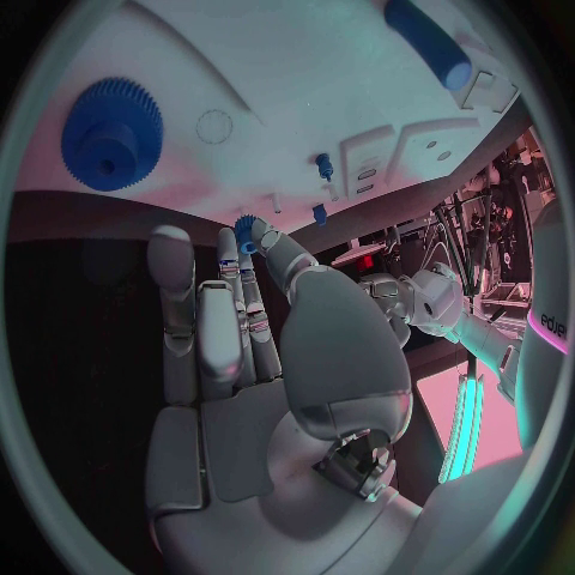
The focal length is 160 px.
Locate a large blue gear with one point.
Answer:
[112,131]

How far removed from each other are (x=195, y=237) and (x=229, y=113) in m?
0.18

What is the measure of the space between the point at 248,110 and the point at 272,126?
21 millimetres

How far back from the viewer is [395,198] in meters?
0.27

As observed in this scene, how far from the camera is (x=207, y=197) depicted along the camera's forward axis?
0.455ft

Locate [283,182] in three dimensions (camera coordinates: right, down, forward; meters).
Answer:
(0.000, -0.089, 0.159)

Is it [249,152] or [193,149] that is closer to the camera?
[193,149]

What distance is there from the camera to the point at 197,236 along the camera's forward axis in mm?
216

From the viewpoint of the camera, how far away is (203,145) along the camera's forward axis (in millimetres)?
86

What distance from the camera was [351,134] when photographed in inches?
4.29

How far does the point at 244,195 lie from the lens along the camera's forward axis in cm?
16.1

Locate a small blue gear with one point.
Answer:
(248, 229)

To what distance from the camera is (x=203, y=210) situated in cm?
15.6

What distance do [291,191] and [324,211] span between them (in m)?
0.07

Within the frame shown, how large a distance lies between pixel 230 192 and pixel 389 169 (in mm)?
195

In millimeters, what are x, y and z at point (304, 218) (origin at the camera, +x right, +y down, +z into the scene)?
(38, -96, 272)

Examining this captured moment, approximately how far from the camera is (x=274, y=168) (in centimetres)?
13.4

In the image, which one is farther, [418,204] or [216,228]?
[418,204]

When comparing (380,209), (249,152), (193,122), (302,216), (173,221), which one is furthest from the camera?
(380,209)
